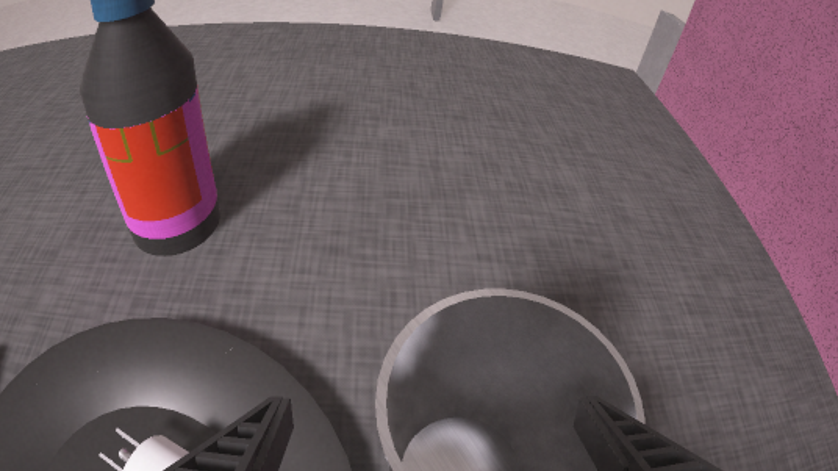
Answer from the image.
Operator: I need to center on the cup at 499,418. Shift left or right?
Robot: Looks like right.
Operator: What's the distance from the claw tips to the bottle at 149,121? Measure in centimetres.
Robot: Around 17.7 cm, I'd say.
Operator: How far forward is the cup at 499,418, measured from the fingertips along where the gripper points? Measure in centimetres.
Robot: Looks like 7.0 cm.
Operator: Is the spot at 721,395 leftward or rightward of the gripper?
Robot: Right, no doubt.
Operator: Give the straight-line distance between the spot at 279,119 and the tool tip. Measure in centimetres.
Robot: Something like 30.0 cm.
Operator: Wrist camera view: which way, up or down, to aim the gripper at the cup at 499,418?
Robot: Nudge it down.
